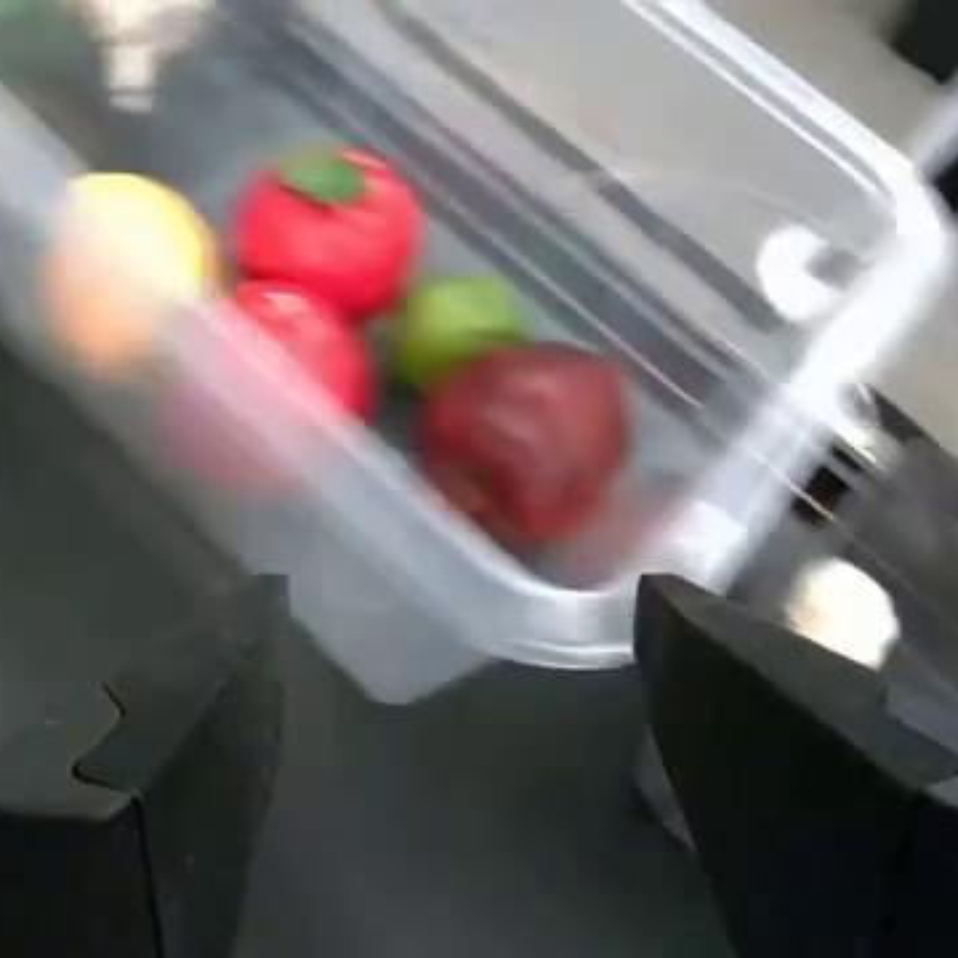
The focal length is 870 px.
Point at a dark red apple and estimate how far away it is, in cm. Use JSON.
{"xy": [522, 416], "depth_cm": 27.3}
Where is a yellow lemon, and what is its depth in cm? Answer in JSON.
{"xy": [131, 256], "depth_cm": 16.8}
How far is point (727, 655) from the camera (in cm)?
8.3
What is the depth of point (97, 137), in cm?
36.7
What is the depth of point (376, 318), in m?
0.32
